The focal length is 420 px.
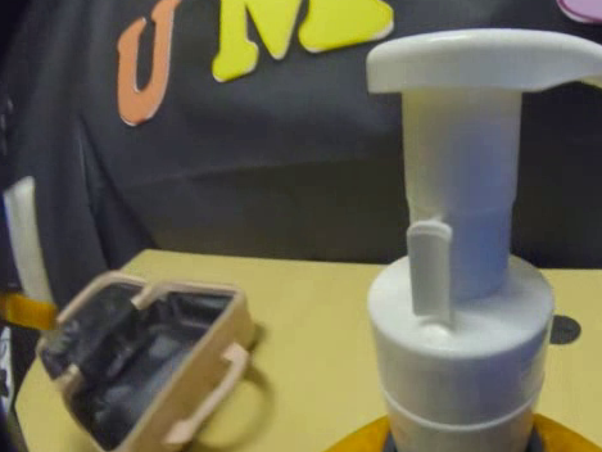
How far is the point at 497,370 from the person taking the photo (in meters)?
0.070

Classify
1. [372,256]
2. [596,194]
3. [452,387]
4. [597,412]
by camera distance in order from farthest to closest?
[372,256], [596,194], [597,412], [452,387]

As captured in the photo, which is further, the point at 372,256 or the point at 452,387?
the point at 372,256

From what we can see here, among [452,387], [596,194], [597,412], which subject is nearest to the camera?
[452,387]

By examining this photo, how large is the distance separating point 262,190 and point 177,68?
338 mm

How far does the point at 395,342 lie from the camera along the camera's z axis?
0.257 ft

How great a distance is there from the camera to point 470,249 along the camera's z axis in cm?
7.4

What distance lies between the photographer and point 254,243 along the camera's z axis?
0.846 metres

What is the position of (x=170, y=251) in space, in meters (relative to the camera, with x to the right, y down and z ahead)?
(-0.331, 0.058, 1.013)

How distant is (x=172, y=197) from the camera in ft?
2.990

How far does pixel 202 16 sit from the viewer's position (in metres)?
0.697

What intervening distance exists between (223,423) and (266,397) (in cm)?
6.4

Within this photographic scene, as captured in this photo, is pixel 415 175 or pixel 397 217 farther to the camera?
pixel 397 217

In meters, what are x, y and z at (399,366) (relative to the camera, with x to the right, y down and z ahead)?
(0.019, 0.033, 0.081)

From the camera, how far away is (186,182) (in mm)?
869

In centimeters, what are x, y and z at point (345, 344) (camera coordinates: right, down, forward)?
(5.2, 16.7, 51.1)

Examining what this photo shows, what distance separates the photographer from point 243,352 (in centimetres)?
46.7

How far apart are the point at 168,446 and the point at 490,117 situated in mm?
458

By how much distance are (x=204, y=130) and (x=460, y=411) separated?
788 millimetres

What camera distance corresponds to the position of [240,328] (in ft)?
1.723

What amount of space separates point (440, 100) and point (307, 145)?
2.081 feet

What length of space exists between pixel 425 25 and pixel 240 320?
19.88 inches
